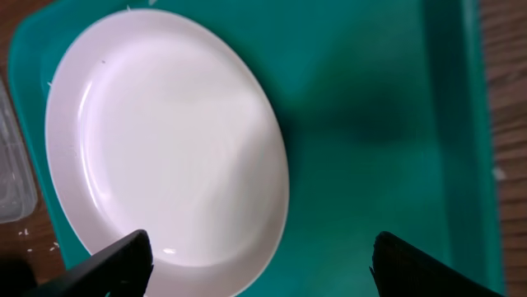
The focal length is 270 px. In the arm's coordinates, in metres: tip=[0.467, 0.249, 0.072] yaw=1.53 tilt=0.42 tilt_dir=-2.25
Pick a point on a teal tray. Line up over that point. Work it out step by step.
Teal tray: pixel (366, 68)
Where the gripper would land: (301, 184)
Error right in the image ≈ 0.032 m
Error up in the image ≈ 0.066 m
Image right, in the arm's axes = (cos(yaw), sin(yaw)) = (cos(1.53), sin(1.53)) = (0.041, 0.999)
Image up, in the arm's axes = (-sin(yaw), cos(yaw)) = (-0.999, 0.041)
Move = error right × image right + error up × image up = 0.032 × (0.041, 0.999) + 0.066 × (-0.999, 0.041) = (-0.065, 0.035) m
Target = tip + move = (0.467, 0.249) + (-0.065, 0.035) = (0.402, 0.284) m
Distance to move = √((-0.065)² + 0.035²) = 0.074 m
Already lined up (within 0.02 m)? 0.074 ≥ 0.02, so no
